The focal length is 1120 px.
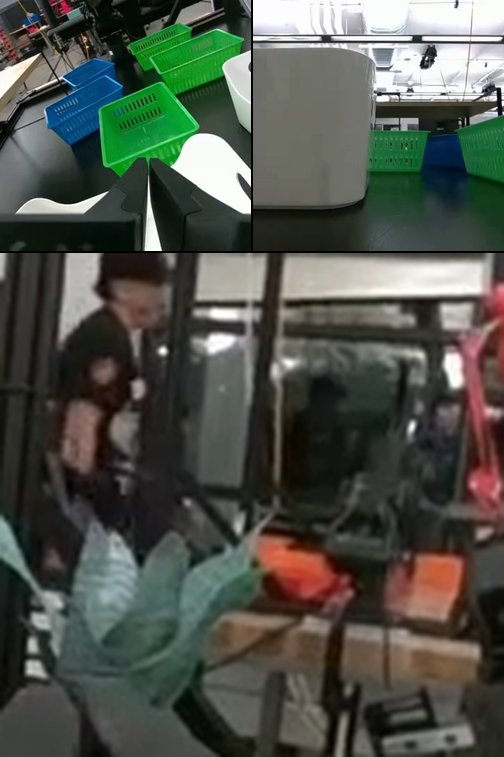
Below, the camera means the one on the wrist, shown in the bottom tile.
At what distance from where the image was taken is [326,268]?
3815mm

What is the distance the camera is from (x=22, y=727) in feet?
0.303

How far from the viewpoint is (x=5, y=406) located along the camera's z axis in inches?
34.63

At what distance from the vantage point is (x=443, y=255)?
3.795 m
